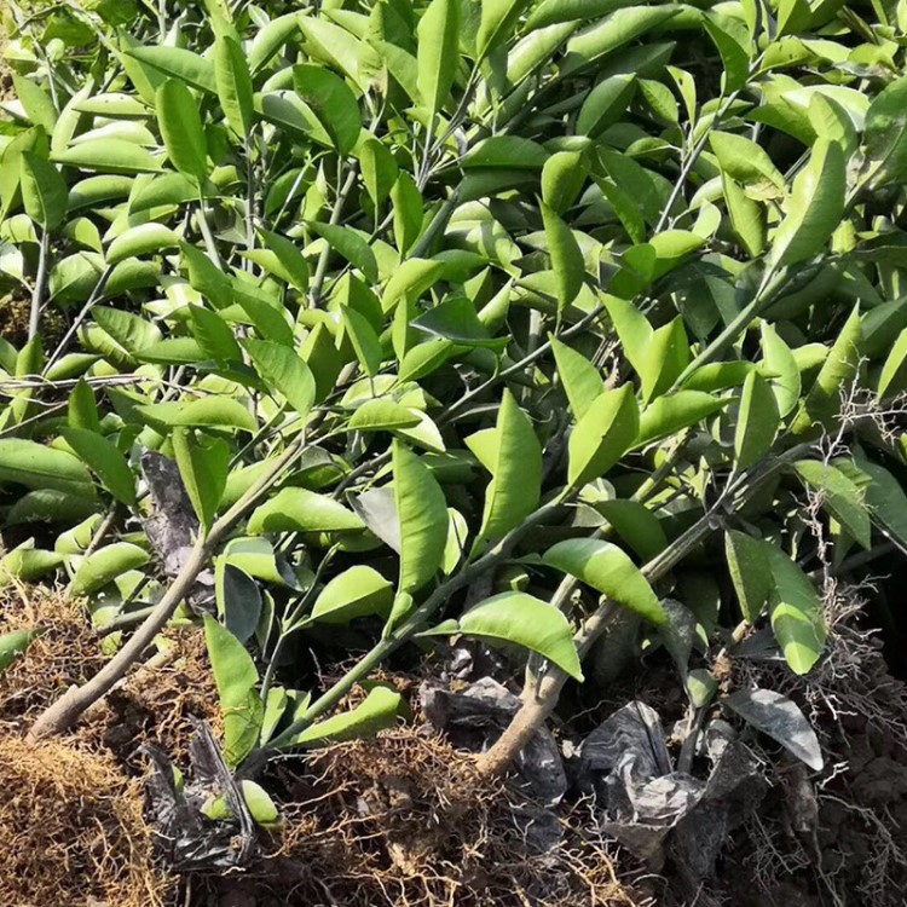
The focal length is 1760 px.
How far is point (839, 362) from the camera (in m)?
0.90
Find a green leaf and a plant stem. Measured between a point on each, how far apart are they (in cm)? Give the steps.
Green leaf: pixel (417, 519), depth ~ 82.9 cm
Plant stem: pixel (159, 613), depth ~ 86.2 cm
Difference across the image ~ 13.6 cm
Depth difference = 86.2 - 82.9 = 3.3 cm
Total distance = sqrt(difference across the image**2 + depth difference**2) = sqrt(13.6**2 + 3.3**2) = 14.0 cm
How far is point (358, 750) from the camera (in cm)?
85.1
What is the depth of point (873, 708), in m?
0.94
